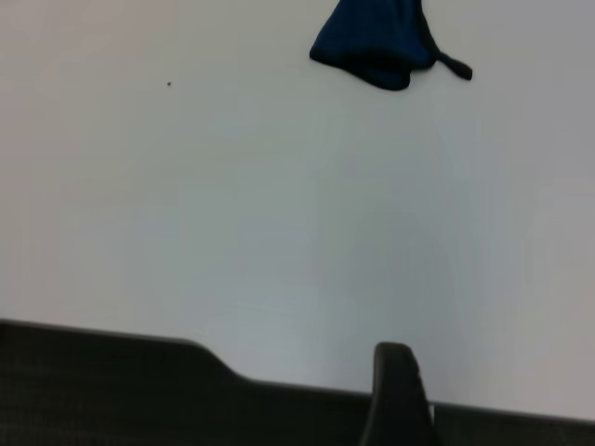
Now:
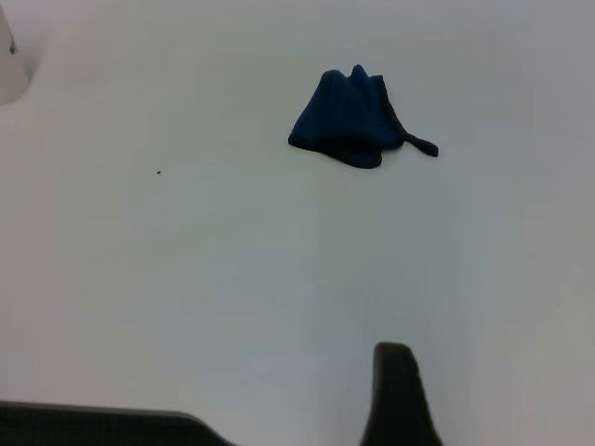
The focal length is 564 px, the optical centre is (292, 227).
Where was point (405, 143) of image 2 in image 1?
[437, 62]
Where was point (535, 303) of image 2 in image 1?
[561, 246]
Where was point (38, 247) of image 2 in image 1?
[40, 160]
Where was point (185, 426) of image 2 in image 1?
[191, 352]
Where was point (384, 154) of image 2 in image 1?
[413, 75]
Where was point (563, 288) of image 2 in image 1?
[592, 231]
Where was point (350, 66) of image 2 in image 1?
out of view
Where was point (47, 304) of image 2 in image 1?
[51, 221]
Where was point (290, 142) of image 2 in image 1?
[311, 56]
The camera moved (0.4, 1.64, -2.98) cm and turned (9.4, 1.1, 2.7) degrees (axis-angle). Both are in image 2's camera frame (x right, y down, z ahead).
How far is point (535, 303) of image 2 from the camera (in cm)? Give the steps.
Same point in image 1: (561, 246)
Lens distortion: small
Without the rotation = (561, 246) rotated by (-9.4, -1.1, -2.7) degrees = (555, 327)
Disparity in y = 327 - 303 = 24 px
Pixels from centre = 327 - 227 = 100 px
Depth = (focal length * move down - pixels from centre * move ahead) / disparity = (564 * 1.64 - 100 * (-2.98)) / 24 = (924.96 - (-298)) / 24 = 1222.96 / 24 = 51.0 cm
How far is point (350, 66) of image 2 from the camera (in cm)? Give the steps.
Same point in image 1: out of view, so can't triangulate
Depth ≈ 67.8 cm
